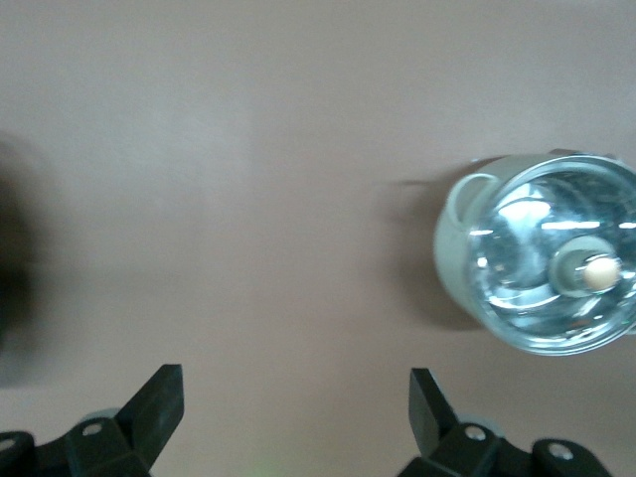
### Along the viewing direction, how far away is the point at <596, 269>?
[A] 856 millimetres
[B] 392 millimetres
[B] 392 millimetres

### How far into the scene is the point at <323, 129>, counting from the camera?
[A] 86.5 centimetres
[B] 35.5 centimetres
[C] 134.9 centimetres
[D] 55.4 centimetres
[D] 55.4 centimetres

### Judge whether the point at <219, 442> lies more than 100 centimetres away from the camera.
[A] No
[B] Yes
[A] No

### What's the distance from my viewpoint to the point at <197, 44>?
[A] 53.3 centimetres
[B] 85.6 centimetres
[A] 53.3 centimetres

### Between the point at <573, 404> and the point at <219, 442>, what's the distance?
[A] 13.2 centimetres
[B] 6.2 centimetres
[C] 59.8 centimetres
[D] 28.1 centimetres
[C] 59.8 centimetres

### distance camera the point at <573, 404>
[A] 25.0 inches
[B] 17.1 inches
[A] 25.0 inches

